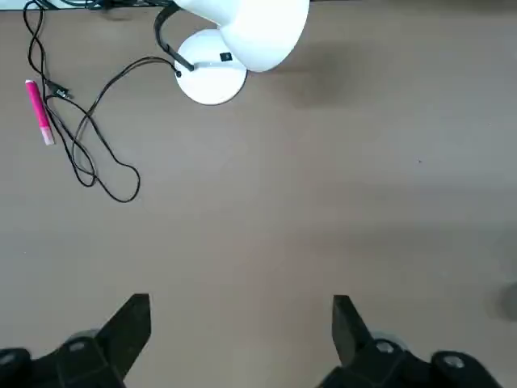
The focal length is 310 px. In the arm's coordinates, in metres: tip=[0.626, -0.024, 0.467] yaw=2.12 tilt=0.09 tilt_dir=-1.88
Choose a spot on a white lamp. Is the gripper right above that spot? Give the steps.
White lamp: pixel (257, 32)
Where the gripper would land: (273, 209)
Offset right in the picture ~ -0.006 m
Offset up in the picture ~ 0.207 m
Picture right, in the arm's axes = (cos(yaw), sin(yaw)) = (cos(2.12), sin(2.12)) = (-0.522, 0.853)
Picture up, in the arm's axes = (-sin(yaw), cos(yaw)) = (-0.853, -0.522)
Move = offset right * picture right + offset up * picture up = -0.006 * (-0.522, 0.853) + 0.207 * (-0.853, -0.522) = (-0.173, -0.113) m
Target = tip + move = (0.626, -0.024) + (-0.173, -0.113) = (0.453, -0.137) m
Distance to move = sqrt((-0.173)**2 + (-0.113)**2) = 0.207 m
Lined up (within 0.02 m)? 0.207 >= 0.02, so no
